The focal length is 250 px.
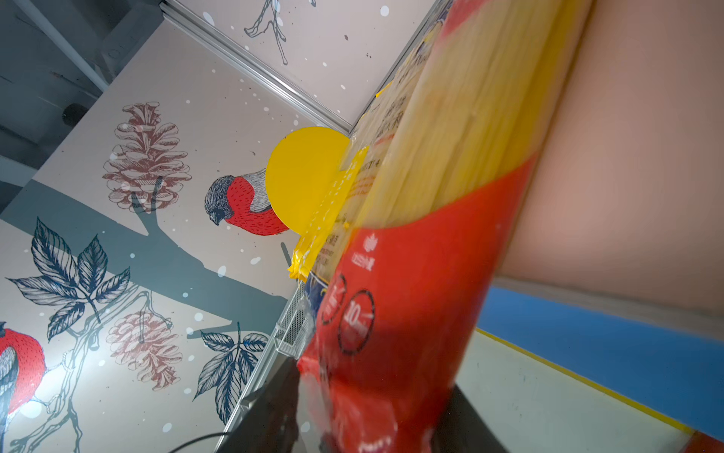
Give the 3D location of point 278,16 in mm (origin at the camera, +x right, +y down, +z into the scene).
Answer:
(-175, -414, 544)

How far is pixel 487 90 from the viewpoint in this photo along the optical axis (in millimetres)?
82

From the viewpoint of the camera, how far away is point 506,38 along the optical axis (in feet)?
0.277

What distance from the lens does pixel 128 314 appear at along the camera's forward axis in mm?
535

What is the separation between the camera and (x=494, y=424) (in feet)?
1.452

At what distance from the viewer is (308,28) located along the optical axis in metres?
0.541

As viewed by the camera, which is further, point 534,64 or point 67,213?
point 67,213

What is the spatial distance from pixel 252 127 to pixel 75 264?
0.458 m

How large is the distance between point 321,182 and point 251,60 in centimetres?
42.8

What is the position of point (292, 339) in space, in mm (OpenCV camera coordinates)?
(-158, 256, 592)

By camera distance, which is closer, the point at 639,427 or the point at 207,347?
the point at 639,427

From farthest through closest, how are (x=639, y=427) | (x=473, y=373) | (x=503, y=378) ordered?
(x=473, y=373)
(x=503, y=378)
(x=639, y=427)

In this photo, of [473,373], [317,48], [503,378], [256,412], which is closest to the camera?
[256,412]

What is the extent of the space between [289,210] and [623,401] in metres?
0.538

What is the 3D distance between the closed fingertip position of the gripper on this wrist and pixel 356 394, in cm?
2.3

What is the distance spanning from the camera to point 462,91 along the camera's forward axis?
90mm

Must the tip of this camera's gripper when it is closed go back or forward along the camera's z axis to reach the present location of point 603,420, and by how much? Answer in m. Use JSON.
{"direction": "forward", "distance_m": 0.239}

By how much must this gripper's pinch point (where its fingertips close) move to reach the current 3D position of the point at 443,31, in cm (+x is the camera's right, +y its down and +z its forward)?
(4.2, -13.8, 3.0)

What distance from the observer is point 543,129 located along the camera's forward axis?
7.3cm

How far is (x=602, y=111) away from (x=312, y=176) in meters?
0.437

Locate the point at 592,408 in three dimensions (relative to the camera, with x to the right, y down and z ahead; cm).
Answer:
(31.8, 23.7, 34.7)

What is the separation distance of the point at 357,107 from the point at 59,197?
667 mm

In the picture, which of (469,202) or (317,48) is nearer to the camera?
(469,202)

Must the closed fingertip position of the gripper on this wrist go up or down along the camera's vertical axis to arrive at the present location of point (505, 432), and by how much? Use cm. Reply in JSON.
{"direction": "down", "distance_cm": 27.7}

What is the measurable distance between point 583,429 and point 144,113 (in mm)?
977

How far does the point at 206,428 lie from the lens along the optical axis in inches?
21.89

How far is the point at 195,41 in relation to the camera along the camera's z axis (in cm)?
64.2
